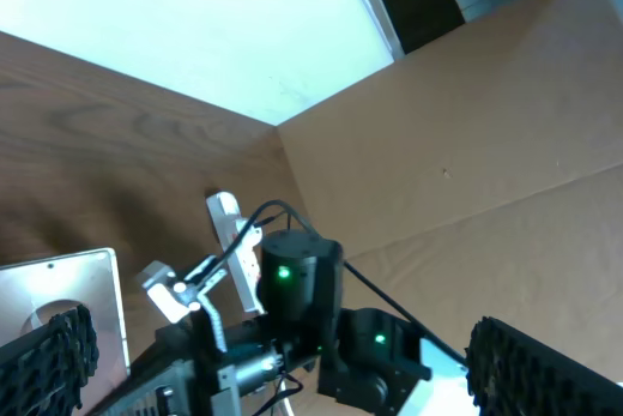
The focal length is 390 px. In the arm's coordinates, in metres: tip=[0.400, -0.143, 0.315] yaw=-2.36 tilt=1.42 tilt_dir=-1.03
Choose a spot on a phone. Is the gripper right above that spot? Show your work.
Phone: at (10, 313)
Going straight down, the gripper lands: left of the picture
Offset right in the picture ≈ 0.012 m
Offset up in the picture ≈ 0.082 m
Picture right, in the arm's axes = (cos(yaw), sin(yaw)) = (cos(-2.36), sin(-2.36)) = (-0.710, -0.704)
Picture up, in the arm's axes = (-sin(yaw), cos(yaw)) = (0.704, -0.710)
Move = offset right × picture right + offset up × picture up = 0.012 × (-0.710, -0.704) + 0.082 × (0.704, -0.710) = (0.049, -0.067) m
Goal = tip + move = (0.400, -0.143) + (0.049, -0.067) = (0.449, -0.210) m
Length of the move = √(0.049² + (-0.067)²) = 0.083 m
Lined up (within 0.02 m)? 0.083 ≥ 0.02, so no
